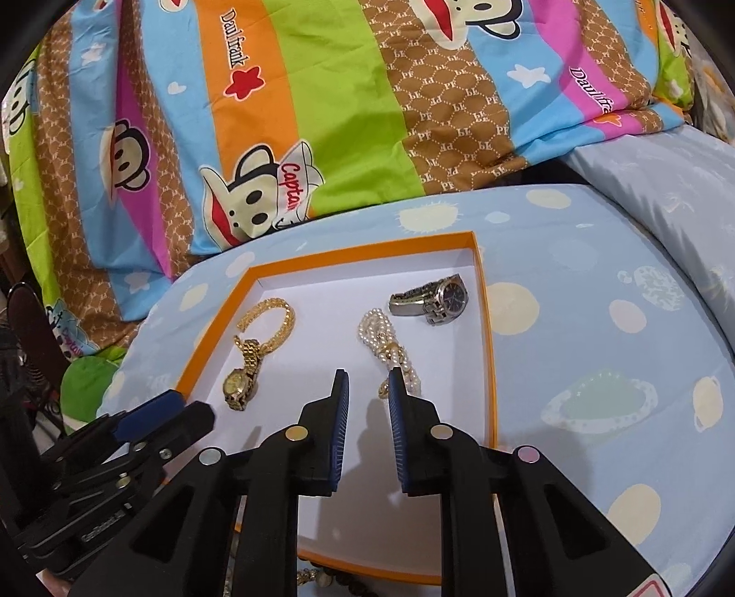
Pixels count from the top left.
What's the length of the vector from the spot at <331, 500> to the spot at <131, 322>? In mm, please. 603 mm
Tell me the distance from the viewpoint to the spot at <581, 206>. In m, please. 0.221 m
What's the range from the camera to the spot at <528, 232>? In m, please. 0.217 m
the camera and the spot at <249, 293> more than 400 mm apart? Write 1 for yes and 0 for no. 0
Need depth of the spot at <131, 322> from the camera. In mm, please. 457 mm
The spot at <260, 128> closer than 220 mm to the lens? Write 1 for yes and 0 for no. 0
